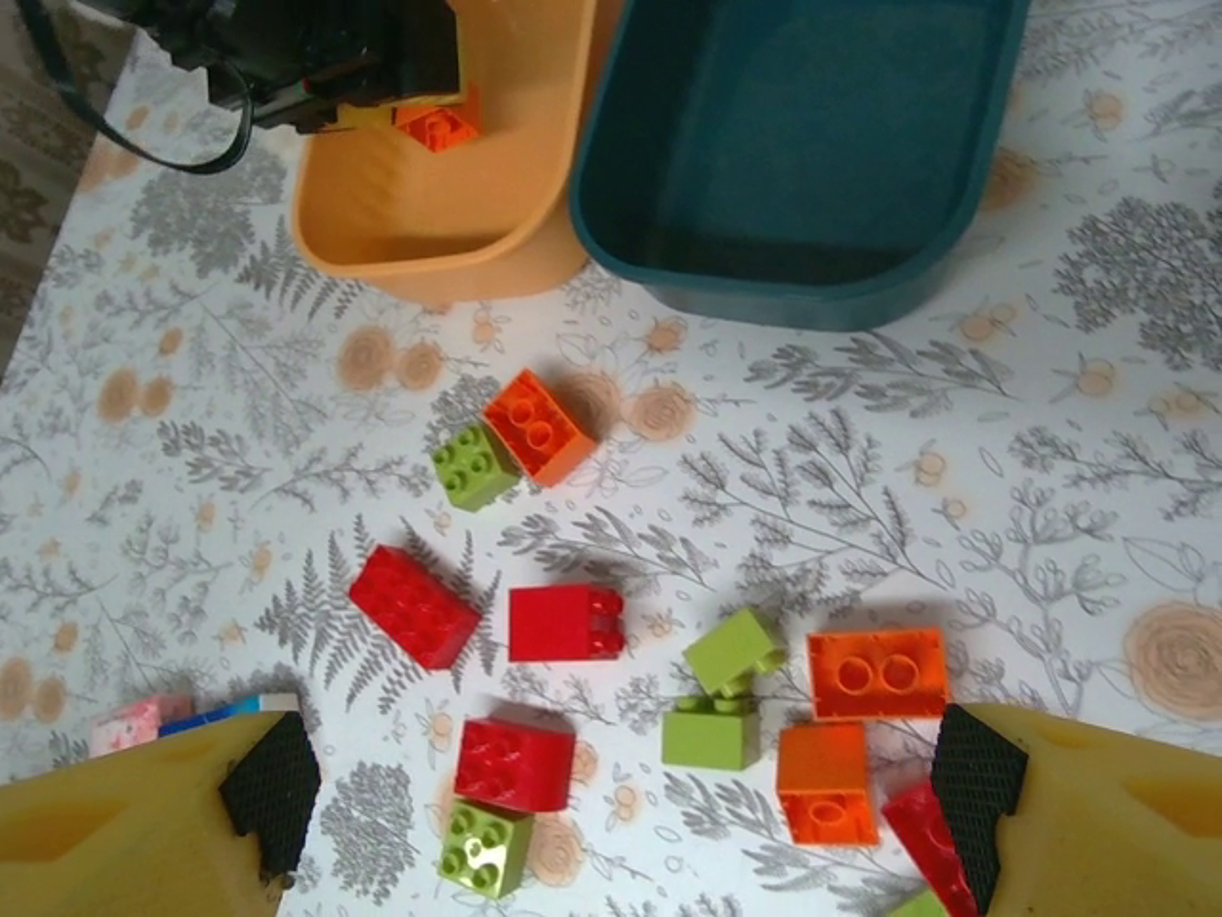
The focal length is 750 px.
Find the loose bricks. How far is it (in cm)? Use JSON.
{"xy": [566, 621], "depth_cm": 31.0}
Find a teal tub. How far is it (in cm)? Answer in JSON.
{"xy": [764, 297], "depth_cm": 27.4}
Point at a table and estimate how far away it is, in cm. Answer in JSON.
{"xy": [1070, 440], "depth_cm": 28.2}
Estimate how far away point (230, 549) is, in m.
0.437
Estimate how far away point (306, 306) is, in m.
0.460
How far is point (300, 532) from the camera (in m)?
0.419
